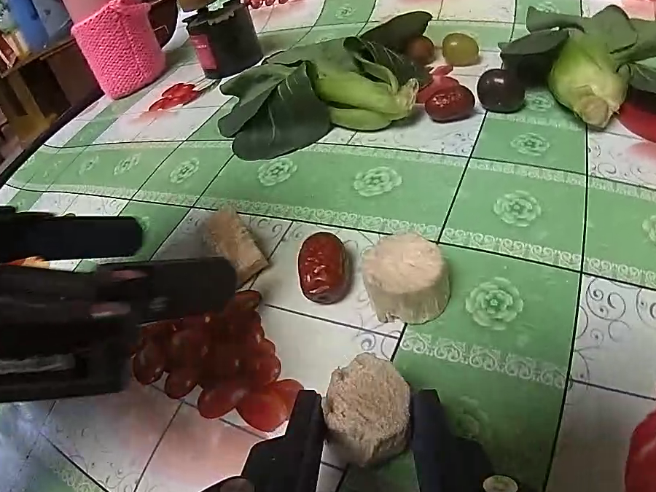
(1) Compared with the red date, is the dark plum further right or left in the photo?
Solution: right
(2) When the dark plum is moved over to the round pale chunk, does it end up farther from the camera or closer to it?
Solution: closer
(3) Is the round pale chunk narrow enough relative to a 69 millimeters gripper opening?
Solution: yes
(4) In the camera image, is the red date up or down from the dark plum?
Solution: down
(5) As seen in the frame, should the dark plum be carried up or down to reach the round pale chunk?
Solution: down
